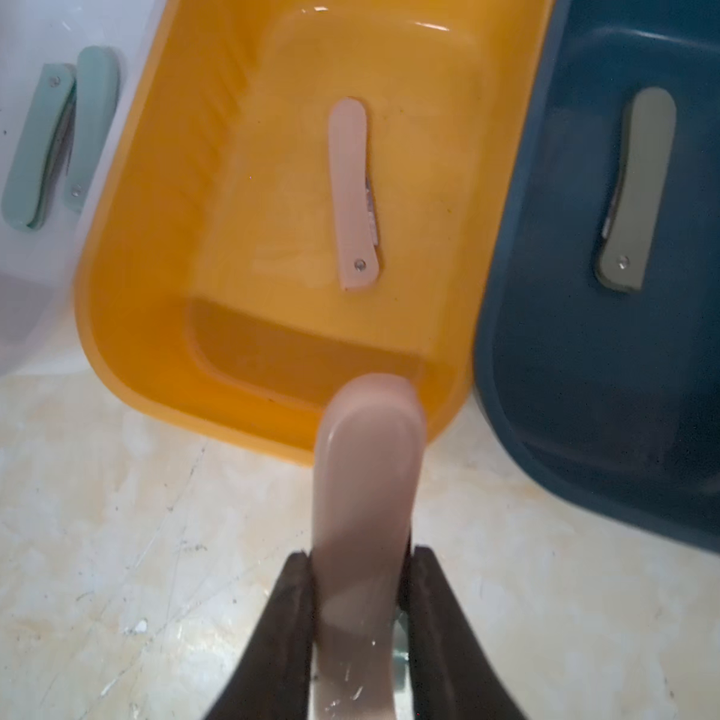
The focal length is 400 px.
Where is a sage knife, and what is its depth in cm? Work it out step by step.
Position in the image: (632, 193)
Edge pixels: (616, 290), (657, 87)
Span in the image = √((657 − 616)² + (290 − 87)²) = 207 px
Real span ≈ 10.6 cm
Distance = focal length × real span ÷ span in the image = 400 × 10.6 ÷ 207 = 20.5 cm
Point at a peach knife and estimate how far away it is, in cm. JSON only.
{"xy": [368, 473], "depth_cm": 8.8}
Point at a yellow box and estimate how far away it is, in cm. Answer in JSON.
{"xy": [151, 261], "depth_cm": 19.9}
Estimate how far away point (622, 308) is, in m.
0.209
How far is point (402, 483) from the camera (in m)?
0.088
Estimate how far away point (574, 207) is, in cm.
21.7
